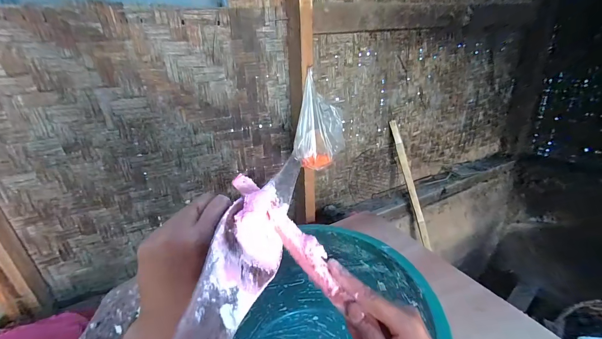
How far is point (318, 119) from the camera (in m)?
0.816
